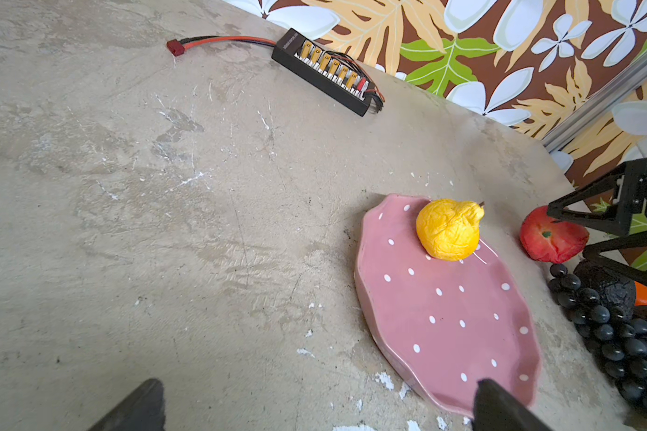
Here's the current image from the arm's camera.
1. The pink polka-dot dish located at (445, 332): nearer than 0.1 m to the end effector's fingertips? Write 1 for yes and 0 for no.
0
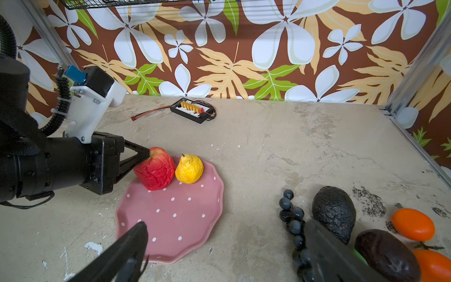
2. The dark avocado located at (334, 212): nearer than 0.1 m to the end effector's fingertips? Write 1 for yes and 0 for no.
0
